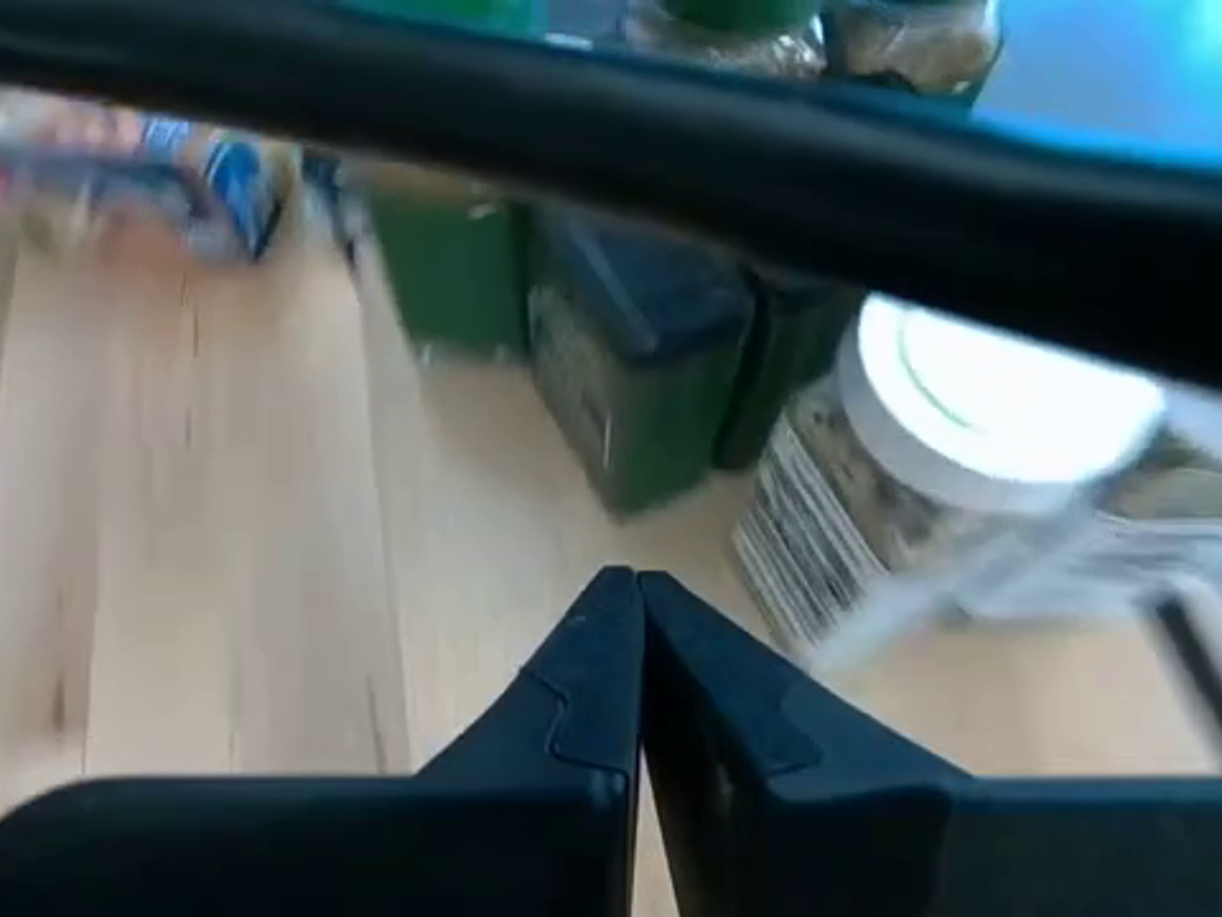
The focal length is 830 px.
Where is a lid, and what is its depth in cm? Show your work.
Position in the image: (994, 419)
Edges: (840, 376), (1128, 463)
Apparent size = √((1128 − 840)² + (463 − 376)²) = 301 px
True size ≈ 4.5 cm
Depth = focal length × true size ÷ apparent size = 830 × 4.5 ÷ 301 = 12.4 cm
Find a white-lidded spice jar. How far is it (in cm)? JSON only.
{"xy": [943, 444], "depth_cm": 12.4}
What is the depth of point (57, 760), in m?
0.248
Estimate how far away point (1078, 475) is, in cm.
12.5
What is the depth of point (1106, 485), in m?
0.150
